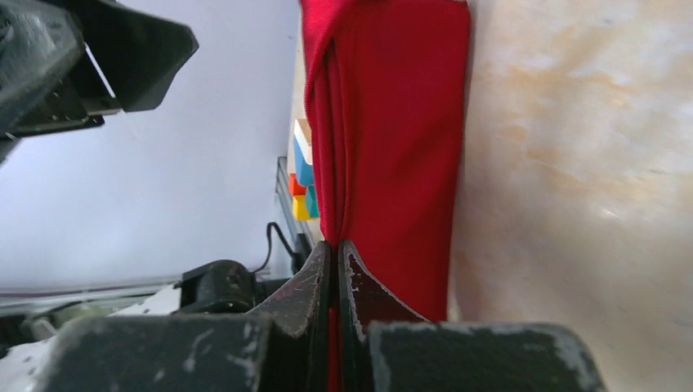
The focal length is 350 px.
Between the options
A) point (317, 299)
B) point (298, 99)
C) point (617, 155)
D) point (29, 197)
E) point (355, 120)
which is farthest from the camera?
point (29, 197)

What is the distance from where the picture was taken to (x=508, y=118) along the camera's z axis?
5.96 inches

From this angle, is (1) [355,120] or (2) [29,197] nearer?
(1) [355,120]

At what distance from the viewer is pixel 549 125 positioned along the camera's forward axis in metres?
0.133

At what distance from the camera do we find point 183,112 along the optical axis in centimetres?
56.8

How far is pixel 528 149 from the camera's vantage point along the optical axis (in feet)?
0.467

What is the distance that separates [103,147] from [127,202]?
10.6 centimetres

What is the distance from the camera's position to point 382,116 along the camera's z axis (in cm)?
16.1

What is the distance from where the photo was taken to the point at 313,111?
0.150 meters

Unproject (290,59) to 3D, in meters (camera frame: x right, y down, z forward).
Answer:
(-0.092, -0.227, 0.574)

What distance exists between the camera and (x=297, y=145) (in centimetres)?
38.6

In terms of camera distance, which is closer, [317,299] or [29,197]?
[317,299]

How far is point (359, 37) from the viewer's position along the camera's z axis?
0.153m

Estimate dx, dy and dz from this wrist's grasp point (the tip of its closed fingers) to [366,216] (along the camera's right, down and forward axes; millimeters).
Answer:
(13, -12, 10)

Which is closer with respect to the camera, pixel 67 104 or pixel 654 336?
pixel 654 336

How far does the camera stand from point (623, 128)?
0.355ft

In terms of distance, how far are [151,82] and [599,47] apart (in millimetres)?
216

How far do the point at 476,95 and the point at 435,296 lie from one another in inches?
4.13

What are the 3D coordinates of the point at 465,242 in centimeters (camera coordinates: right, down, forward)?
(6.1, 2.2, 18.1)

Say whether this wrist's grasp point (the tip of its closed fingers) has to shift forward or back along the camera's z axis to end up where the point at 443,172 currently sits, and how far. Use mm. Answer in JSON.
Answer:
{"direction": "forward", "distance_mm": 26}

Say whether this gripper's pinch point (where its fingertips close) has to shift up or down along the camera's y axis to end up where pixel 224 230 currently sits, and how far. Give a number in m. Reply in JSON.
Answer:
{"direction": "down", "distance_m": 0.045}

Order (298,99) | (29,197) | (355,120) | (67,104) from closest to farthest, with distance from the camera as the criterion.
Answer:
(355,120)
(67,104)
(298,99)
(29,197)

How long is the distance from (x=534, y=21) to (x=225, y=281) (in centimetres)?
35.9

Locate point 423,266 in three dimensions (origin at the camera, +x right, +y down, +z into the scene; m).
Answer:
(0.039, 0.035, 0.180)

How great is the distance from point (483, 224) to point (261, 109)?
20.25 inches

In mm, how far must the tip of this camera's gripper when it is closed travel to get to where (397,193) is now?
39

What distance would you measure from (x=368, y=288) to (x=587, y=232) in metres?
0.083
